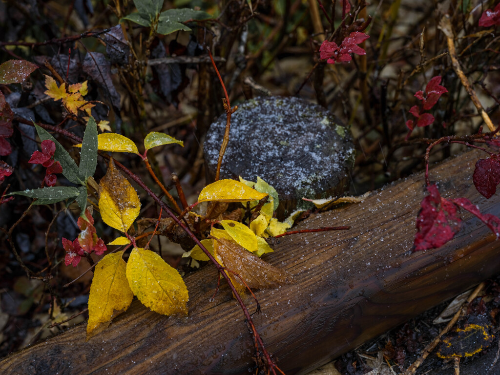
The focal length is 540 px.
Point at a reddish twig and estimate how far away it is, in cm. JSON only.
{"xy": [228, 119], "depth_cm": 45.9}
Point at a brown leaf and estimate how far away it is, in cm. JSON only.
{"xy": [249, 266], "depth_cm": 40.8}
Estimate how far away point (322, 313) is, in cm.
40.7
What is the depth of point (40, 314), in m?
0.653
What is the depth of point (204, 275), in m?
0.427
